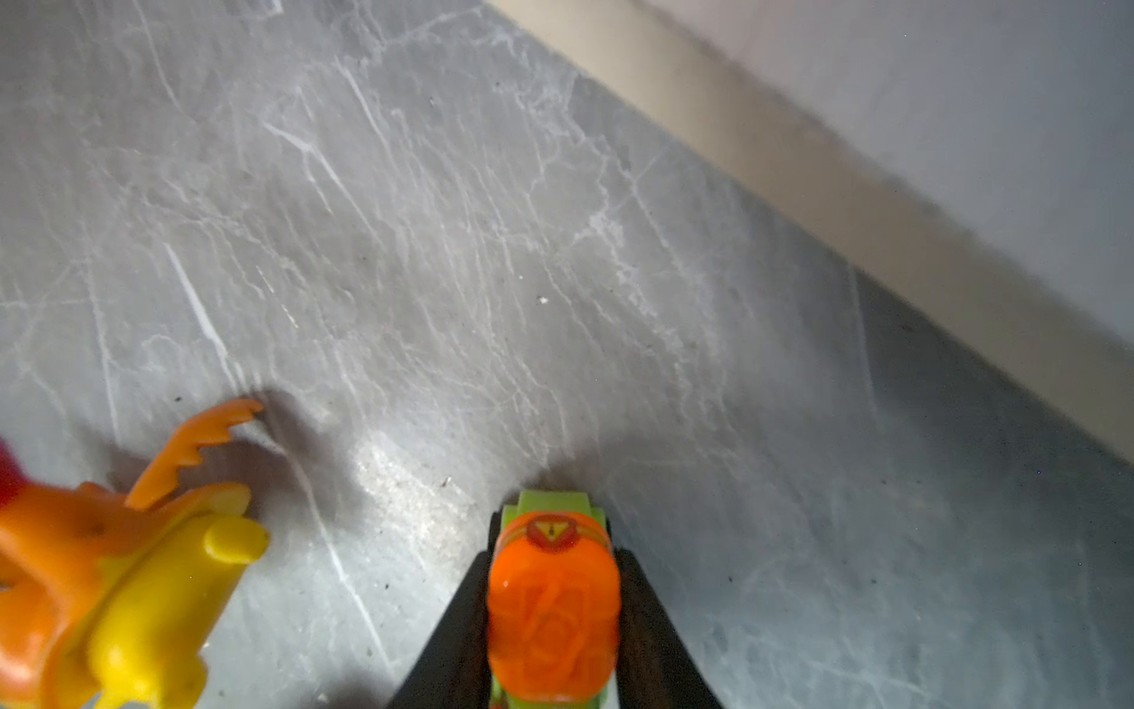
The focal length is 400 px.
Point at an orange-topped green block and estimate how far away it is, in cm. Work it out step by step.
Pixel: (553, 601)
Edges: (486, 599), (621, 599)
Apparent span = 621 − 486 = 135 px
Real span ≈ 2.5 cm
Distance = focal length × real span / apparent span = 400 × 2.5 / 135 = 7.4 cm
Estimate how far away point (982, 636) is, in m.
0.105
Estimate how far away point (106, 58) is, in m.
0.107
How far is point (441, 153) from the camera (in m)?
0.104
